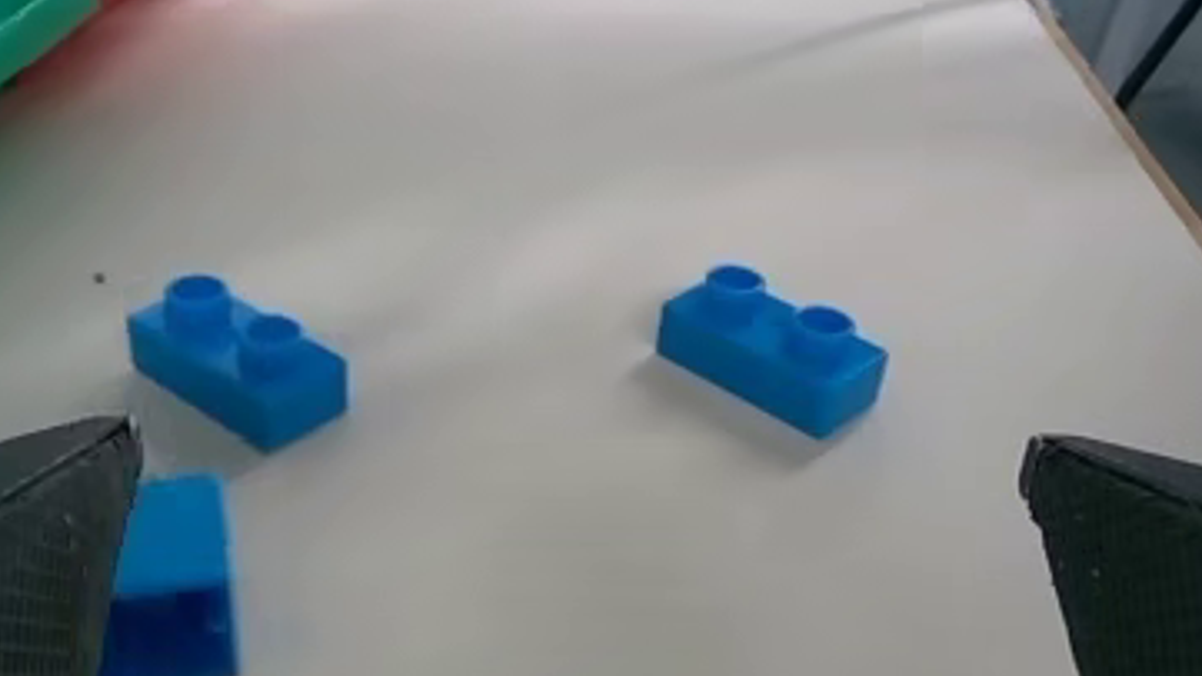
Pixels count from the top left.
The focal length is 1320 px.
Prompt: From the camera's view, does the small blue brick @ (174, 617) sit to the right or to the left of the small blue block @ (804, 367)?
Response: left

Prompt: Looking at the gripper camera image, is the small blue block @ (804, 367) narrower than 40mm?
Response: yes

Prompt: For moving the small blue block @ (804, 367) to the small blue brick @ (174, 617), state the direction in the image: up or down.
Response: down

